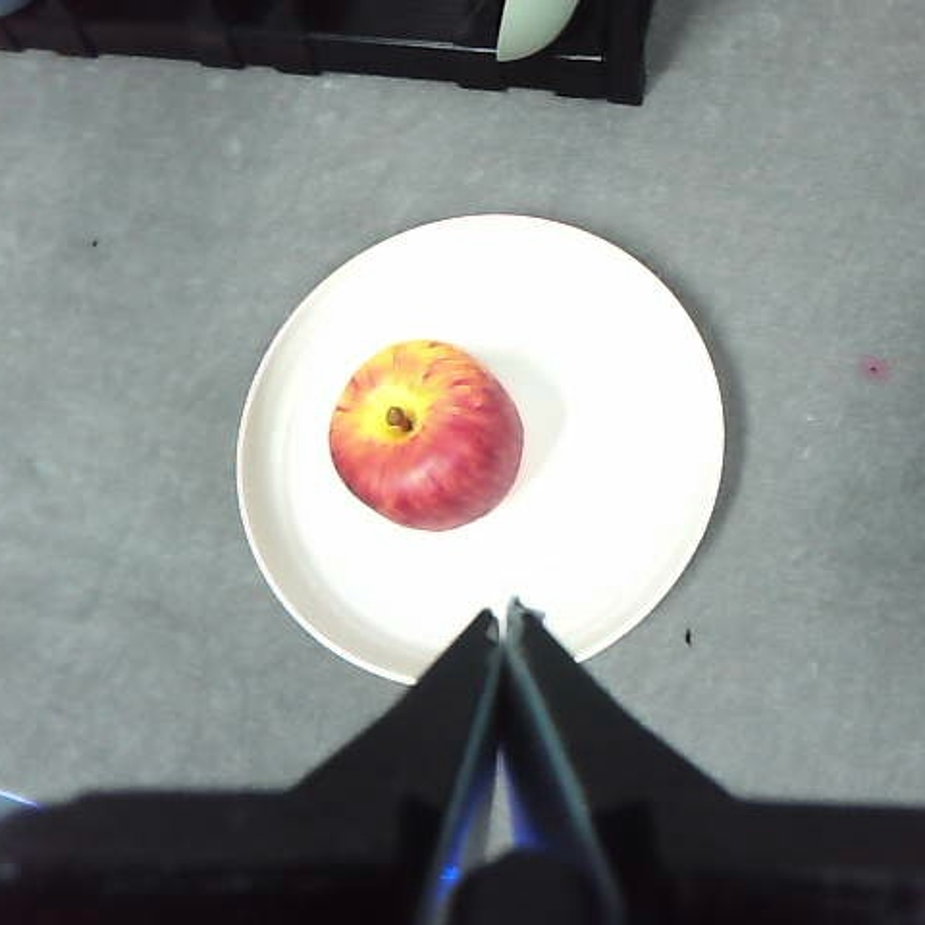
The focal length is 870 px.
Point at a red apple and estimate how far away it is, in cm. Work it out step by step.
Location: (426, 434)
Edge pixels: (358, 370), (494, 506)
Size in the image = sqrt((494 - 358)^2 + (506 - 370)^2) = 192 px
Real size ≈ 7.3 cm
Depth = focal length * real size / size in the image = 870 * 7.3 / 192 = 33.1 cm
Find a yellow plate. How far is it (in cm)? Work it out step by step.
Location: (615, 405)
Edge pixels: (238, 476), (723, 411)
Size in the image = sqrt((723 - 238)^2 + (476 - 411)^2) = 489 px
Real size ≈ 20.2 cm
Depth = focal length * real size / size in the image = 870 * 20.2 / 489 = 35.9 cm
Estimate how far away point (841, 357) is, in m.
0.36
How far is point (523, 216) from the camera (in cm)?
40.9
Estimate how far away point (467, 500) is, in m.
0.32
